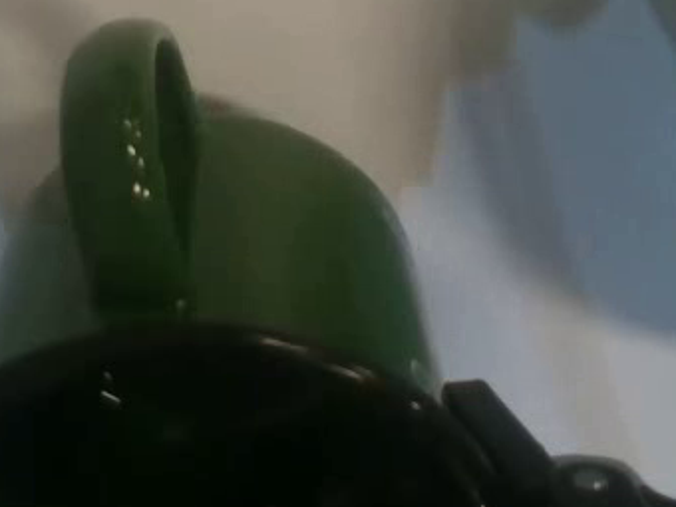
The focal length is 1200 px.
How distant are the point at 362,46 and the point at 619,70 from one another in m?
0.050

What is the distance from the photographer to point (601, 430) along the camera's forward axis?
10.75 inches

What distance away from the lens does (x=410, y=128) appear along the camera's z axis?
242mm

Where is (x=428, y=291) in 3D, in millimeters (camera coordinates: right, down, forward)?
(19, 8, 257)

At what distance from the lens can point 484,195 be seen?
249 mm

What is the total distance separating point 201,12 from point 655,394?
0.129 metres

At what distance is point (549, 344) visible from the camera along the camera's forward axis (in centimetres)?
26.4

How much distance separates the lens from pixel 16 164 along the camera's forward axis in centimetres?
23.8

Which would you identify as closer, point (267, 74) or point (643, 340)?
point (267, 74)

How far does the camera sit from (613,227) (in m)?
0.254

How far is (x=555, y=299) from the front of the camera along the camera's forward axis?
10.22 inches

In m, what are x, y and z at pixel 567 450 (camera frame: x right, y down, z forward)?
(0.051, 0.044, 0.274)

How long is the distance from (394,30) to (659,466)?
11.7 cm

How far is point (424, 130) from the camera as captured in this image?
24.3cm

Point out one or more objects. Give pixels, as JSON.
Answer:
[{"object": "green mug", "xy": [209, 350]}]

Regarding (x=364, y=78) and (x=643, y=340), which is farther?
(x=643, y=340)

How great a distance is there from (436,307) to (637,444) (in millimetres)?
57
